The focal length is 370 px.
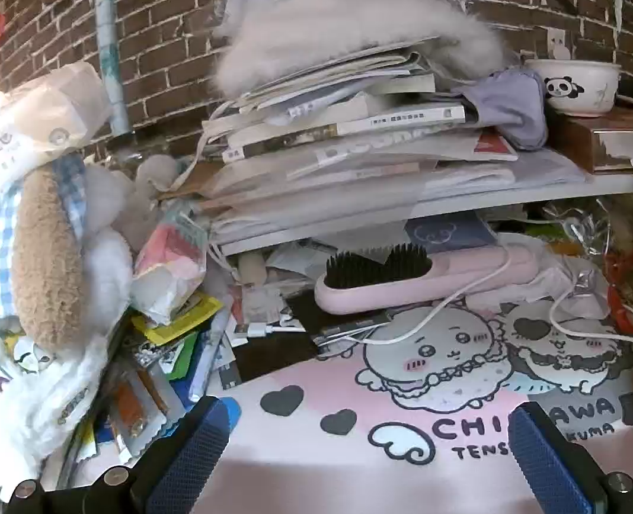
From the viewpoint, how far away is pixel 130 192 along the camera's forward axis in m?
0.429

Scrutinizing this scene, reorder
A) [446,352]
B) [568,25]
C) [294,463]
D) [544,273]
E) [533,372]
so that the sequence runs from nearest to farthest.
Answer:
1. [294,463]
2. [533,372]
3. [446,352]
4. [544,273]
5. [568,25]

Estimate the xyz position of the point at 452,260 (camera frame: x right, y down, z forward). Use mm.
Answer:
(112, 1, 286)

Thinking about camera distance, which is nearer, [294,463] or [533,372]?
[294,463]

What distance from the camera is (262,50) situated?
0.388 metres

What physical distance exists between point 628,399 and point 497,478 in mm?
114

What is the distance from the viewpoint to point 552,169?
27.7cm

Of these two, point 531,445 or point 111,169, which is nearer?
point 531,445

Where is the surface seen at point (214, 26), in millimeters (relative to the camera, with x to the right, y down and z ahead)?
(-159, -341, 445)

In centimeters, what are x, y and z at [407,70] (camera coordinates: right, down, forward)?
(7.9, -17.8, 30.5)

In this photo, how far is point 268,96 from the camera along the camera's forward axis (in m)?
0.337

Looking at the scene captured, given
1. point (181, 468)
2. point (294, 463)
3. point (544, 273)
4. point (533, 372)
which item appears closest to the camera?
point (181, 468)

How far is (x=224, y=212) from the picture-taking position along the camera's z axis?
36.3cm

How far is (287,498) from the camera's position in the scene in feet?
0.536

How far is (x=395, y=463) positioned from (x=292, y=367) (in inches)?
4.15

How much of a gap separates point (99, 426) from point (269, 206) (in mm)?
242

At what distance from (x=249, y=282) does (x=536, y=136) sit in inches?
13.05

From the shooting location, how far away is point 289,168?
321 millimetres

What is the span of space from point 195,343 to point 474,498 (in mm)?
230

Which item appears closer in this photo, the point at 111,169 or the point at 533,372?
the point at 533,372

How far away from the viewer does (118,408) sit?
0.727ft

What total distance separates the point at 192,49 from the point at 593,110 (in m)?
0.640

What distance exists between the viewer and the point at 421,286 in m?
0.276
